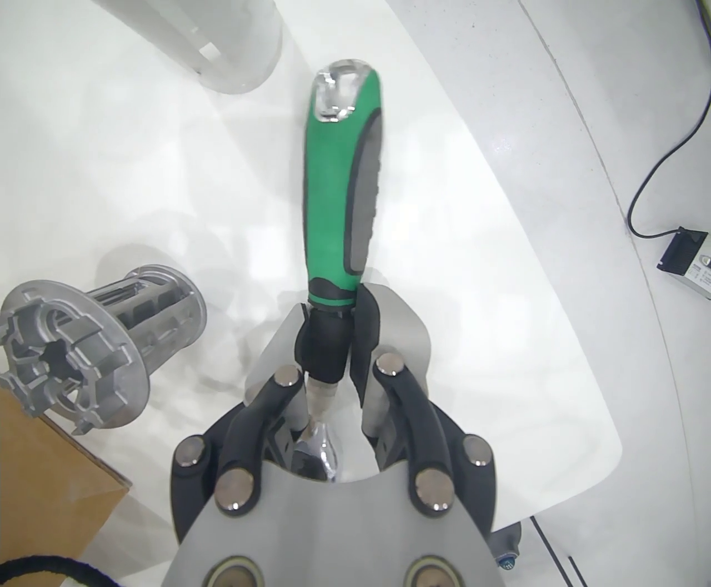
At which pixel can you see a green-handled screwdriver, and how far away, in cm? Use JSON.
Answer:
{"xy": [339, 195], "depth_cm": 8.9}

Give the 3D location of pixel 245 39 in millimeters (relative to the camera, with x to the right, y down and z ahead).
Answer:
(-32, -80, 79)

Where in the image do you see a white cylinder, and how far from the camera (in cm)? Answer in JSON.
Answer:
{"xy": [223, 44], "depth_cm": 7.5}

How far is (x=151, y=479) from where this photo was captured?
17.5 centimetres

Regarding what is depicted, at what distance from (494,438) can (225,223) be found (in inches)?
7.45

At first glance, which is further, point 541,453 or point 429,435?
point 541,453

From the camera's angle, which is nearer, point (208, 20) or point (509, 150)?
point (208, 20)

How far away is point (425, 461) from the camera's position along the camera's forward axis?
0.061 meters

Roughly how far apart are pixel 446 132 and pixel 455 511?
0.122 meters

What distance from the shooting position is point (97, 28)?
0.295 ft

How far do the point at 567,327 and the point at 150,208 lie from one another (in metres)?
0.210

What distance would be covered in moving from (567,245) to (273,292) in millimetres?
830

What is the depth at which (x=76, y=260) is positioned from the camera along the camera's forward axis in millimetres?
123

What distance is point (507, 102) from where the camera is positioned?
1.891ft

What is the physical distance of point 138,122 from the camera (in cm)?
10.3

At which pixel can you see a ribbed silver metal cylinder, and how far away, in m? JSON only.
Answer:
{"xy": [100, 354], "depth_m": 0.079}

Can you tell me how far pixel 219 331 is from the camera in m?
0.136

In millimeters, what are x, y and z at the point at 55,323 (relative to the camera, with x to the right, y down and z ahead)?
(-90, 9, 78)

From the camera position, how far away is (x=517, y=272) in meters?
0.125

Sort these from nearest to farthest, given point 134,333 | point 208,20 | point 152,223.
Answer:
point 208,20
point 134,333
point 152,223
